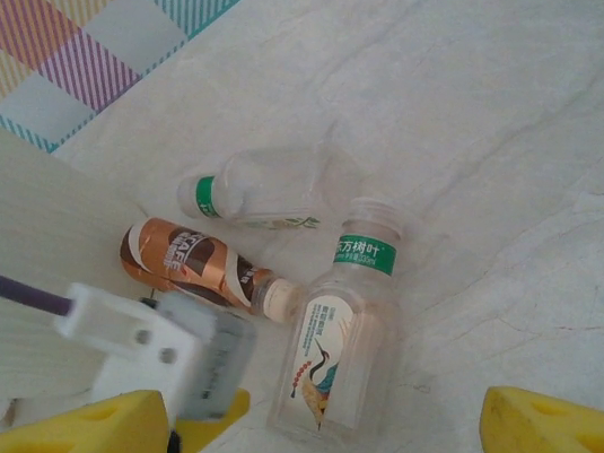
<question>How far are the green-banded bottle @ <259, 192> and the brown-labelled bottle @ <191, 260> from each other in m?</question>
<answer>0.075 meters</answer>
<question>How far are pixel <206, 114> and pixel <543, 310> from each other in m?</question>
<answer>0.381 meters</answer>
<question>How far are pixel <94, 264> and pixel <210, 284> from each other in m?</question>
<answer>0.111 meters</answer>
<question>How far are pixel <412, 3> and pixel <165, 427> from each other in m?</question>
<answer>0.409 meters</answer>
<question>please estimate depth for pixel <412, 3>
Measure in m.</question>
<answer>Maybe 0.398 meters.</answer>
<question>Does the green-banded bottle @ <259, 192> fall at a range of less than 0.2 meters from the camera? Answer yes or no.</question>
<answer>No.</answer>
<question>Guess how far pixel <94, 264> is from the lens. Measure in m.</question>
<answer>Approximately 0.376 meters.</answer>
